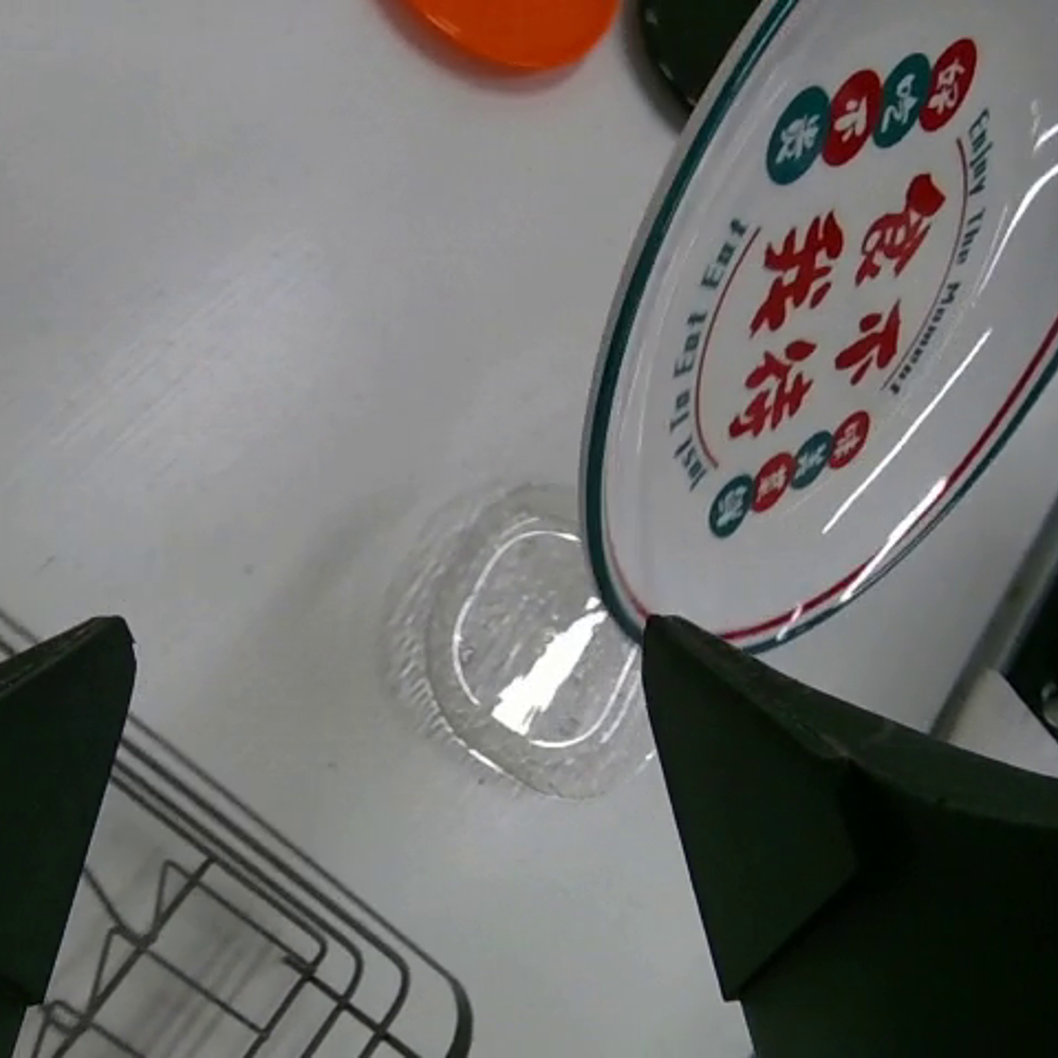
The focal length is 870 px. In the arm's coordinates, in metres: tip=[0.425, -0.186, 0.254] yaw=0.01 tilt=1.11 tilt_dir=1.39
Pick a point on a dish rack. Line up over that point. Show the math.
Dish rack: at (214, 946)
Where the gripper would land: (206, 675)
Error right in the picture ≈ 0.007 m
Error up in the picture ≈ -0.110 m
Picture right, in the arm's axes = (cos(yaw), sin(yaw)) = (cos(0.01), sin(0.01)) = (1.000, 0.010)
Picture up, in the arm's axes = (-sin(yaw), cos(yaw)) = (-0.010, 1.000)
Move = error right × picture right + error up × picture up = 0.007 × (1.000, 0.010) + (-0.110) × (-0.010, 1.000) = (0.008, -0.110) m
Goal = tip + move = (0.425, -0.186) + (0.008, -0.110) = (0.433, -0.296) m
Distance to move = √(0.008² + (-0.110)²) = 0.110 m
Lined up before the move (within 0.02 m)? 0.110 ≥ 0.02, so no
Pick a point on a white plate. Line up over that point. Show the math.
White plate: at (865, 274)
Where the gripper would land: (206, 675)
Error right in the picture ≈ 0.124 m
Error up in the picture ≈ 0.089 m
Picture right, in the arm's axes = (cos(yaw), sin(yaw)) = (cos(0.01), sin(0.01)) = (1.000, 0.010)
Picture up, in the arm's axes = (-sin(yaw), cos(yaw)) = (-0.010, 1.000)
Move = error right × picture right + error up × picture up = 0.124 × (1.000, 0.010) + 0.089 × (-0.010, 1.000) = (0.123, 0.090) m
Goal = tip + move = (0.425, -0.186) + (0.123, 0.090) = (0.548, -0.096) m
Distance to move = √(0.123² + 0.090²) = 0.152 m
Lined up before the move (within 0.02 m)? 0.152 ≥ 0.02, so no
